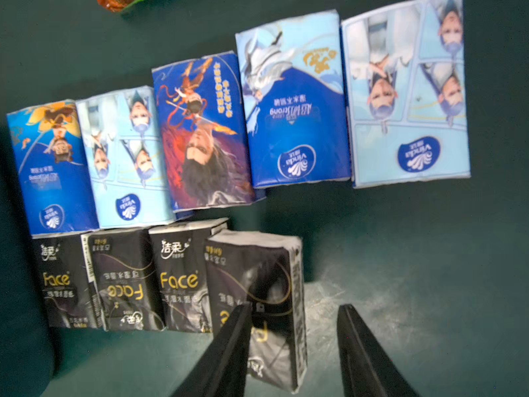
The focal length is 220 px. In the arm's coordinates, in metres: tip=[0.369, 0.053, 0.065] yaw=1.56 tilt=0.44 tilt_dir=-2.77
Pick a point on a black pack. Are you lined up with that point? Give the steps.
Black pack: at (179, 239)
Going straight down, the gripper lands at: (286, 322)
Gap right in the image ≈ -0.072 m
Gap up in the image ≈ 0.024 m
Image right, in the arm's axes = (cos(yaw), sin(yaw)) = (cos(1.56), sin(1.56)) = (0.011, 1.000)
Image up, in the arm's axes = (-sin(yaw), cos(yaw)) = (-1.000, 0.011)
Move = gap right × image right + gap up × image up = -0.072 × (0.011, 1.000) + 0.024 × (-1.000, 0.011) = (-0.025, -0.072) m
New position = tip + move = (0.369, 0.053) + (-0.025, -0.072) = (0.344, -0.019) m
Length of the move = √((-0.025)² + (-0.072)²) = 0.076 m
Lined up (within 0.02 m)? 0.076 ≥ 0.02, so no
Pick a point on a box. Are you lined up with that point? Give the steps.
Box: at (289, 51)
Going straight down, the gripper lands at: (286, 322)
Gap right in the image ≈ -0.002 m
Gap up in the image ≈ 0.116 m
Image right, in the arm's axes = (cos(yaw), sin(yaw)) = (cos(1.56), sin(1.56)) = (0.011, 1.000)
Image up, in the arm's axes = (-sin(yaw), cos(yaw)) = (-1.000, 0.011)
Move = gap right × image right + gap up × image up = -0.002 × (0.011, 1.000) + 0.116 × (-1.000, 0.011) = (-0.116, -0.001) m
New position = tip + move = (0.369, 0.053) + (-0.116, -0.001) = (0.253, 0.052) m
Length of the move = √((-0.116)² + (-0.001)²) = 0.116 m
Lined up (within 0.02 m)? 0.116 ≥ 0.02, so no
